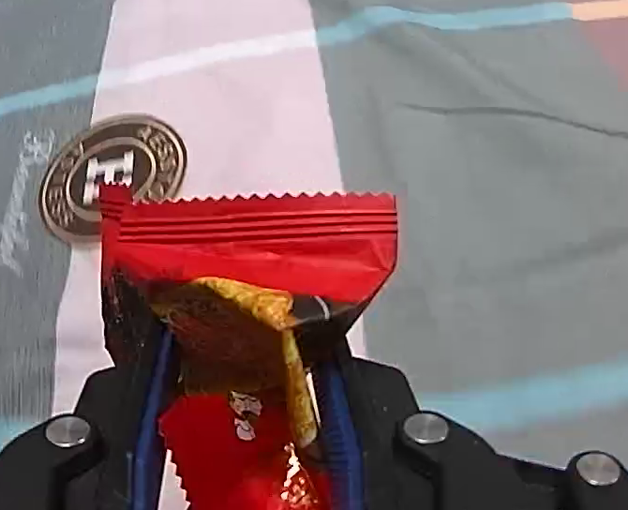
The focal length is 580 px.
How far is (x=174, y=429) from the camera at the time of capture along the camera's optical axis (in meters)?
0.103

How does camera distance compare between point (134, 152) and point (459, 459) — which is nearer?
point (459, 459)

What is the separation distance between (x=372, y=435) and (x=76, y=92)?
0.992 feet

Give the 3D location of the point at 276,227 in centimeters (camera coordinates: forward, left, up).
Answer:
(10.2, 0.7, 0.5)

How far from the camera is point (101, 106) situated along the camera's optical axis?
307 millimetres

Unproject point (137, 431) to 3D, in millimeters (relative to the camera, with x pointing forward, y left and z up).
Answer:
(83, 26, -28)

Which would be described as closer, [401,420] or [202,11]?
[401,420]

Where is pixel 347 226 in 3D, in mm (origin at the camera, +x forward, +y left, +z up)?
(103, -6, 5)

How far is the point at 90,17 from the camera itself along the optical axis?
0.352 meters

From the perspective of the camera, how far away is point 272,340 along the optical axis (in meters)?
0.094

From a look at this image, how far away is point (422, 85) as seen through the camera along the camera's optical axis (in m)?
0.280

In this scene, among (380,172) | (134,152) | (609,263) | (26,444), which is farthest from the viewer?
(134,152)

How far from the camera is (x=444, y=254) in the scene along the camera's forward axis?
236mm

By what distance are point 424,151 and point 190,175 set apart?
11.2 cm

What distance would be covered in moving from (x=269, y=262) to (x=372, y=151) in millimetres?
177

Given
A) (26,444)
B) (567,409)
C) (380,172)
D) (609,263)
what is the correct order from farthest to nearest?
(380,172)
(609,263)
(567,409)
(26,444)

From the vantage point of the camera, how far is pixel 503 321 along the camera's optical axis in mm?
219

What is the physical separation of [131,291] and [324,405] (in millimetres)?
42

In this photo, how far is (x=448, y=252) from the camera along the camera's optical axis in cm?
23.6

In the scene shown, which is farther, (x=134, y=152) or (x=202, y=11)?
(x=202, y=11)

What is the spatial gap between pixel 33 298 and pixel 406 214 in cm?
17.7

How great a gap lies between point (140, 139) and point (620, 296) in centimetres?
24.5

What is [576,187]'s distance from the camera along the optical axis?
0.241 meters
